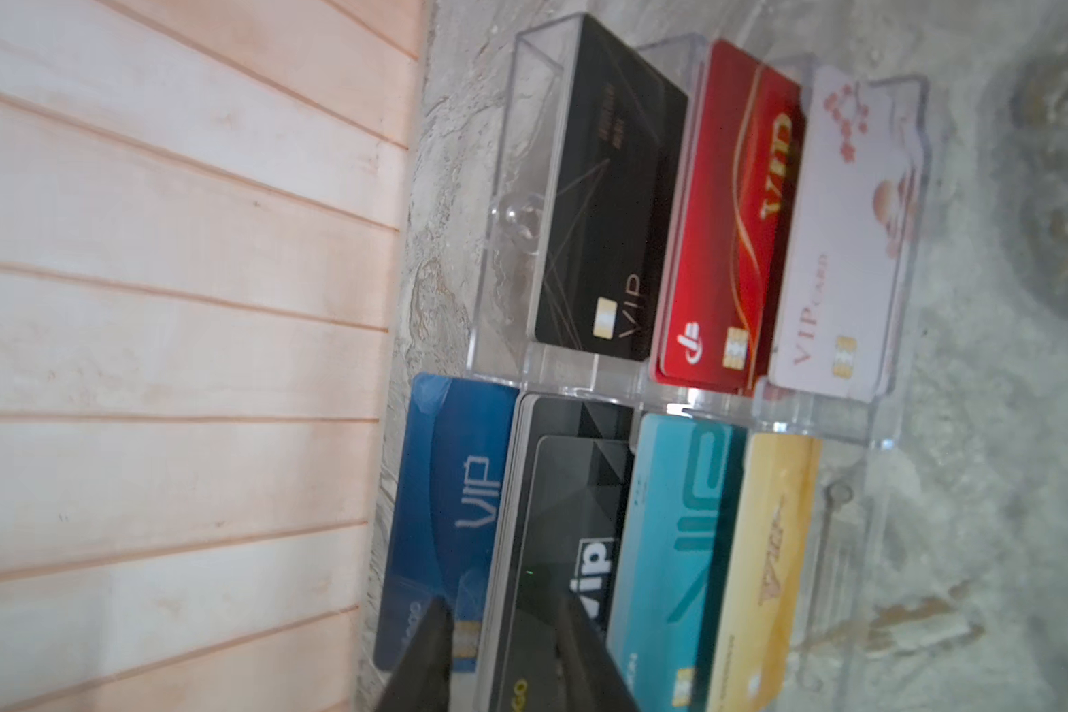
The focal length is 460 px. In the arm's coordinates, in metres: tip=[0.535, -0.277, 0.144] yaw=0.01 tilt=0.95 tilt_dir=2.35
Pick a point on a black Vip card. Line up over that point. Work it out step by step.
Black Vip card: pixel (567, 535)
Where the gripper would land: (620, 566)
Error right in the picture ≈ -0.010 m
Error up in the picture ≈ 0.008 m
Picture right, in the arm's axes = (cos(yaw), sin(yaw)) = (cos(0.01), sin(0.01)) = (1.000, 0.010)
Picture up, in the arm's axes = (-sin(yaw), cos(yaw)) = (-0.010, 1.000)
Move = error right * picture right + error up * picture up = -0.010 * (1.000, 0.010) + 0.008 * (-0.010, 1.000) = (-0.010, 0.008) m
New position = tip + move = (0.535, -0.277) + (-0.010, 0.008) = (0.525, -0.269) m
Distance to move = sqrt((-0.010)^2 + 0.008^2) = 0.013 m
Lined up before moving (within 0.02 m)? 0.013 < 0.02, so yes
